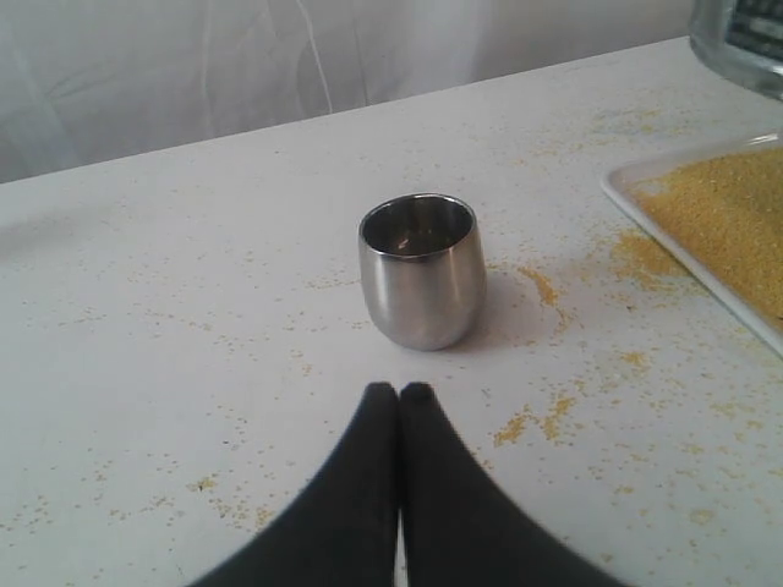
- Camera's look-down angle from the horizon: 38°
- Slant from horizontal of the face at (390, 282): 87°
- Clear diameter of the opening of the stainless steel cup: 6 cm
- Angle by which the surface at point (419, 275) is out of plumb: 4°
